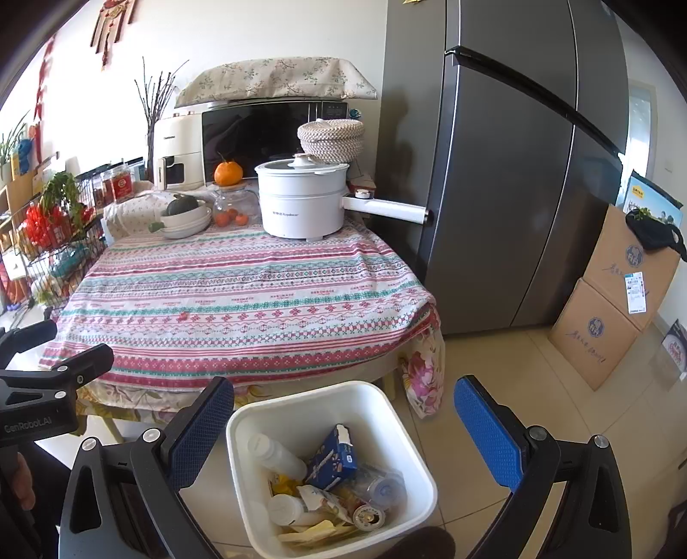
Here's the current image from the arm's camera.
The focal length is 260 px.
the spot at pixel x=481, y=191 depth from viewpoint (centimetres) = 51.6
the spot at pixel x=332, y=483 depth from viewpoint (centimetres) = 35.4
the spot at pixel x=211, y=93 depth from viewpoint (centimetres) = 50.3
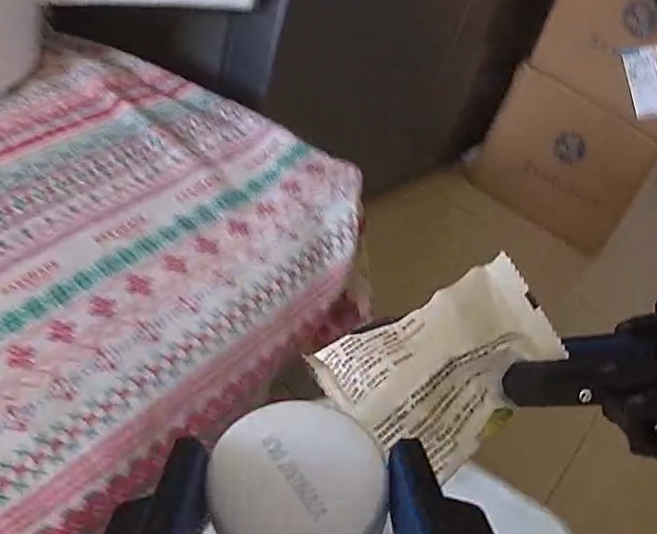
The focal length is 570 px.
the spot at pixel x=402, y=450 depth from viewpoint (centimetres) = 11.0
the spot at pixel x=74, y=92 depth from viewpoint (centimetres) = 46.9
the spot at pixel x=402, y=345 depth from viewpoint (centimetres) = 21.7
